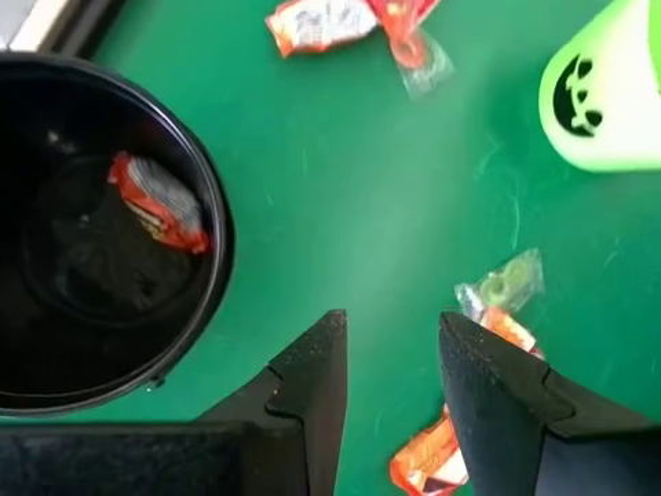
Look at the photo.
As for point (76, 130) and point (360, 471), the farther away is point (360, 471).
A straight line from point (389, 327) to point (364, 123) would be 15 cm long.
The distance from the camera to point (389, 327) comes out to 33 cm.
Looking at point (641, 380) and point (634, 426), what sits nearer the lens is point (634, 426).
Measured point to point, point (383, 423) and point (76, 130) are 27 cm apart.
The distance from the camera to point (383, 423) comes out to 33 cm.
Measured from the camera, point (364, 123) is 32 cm away.
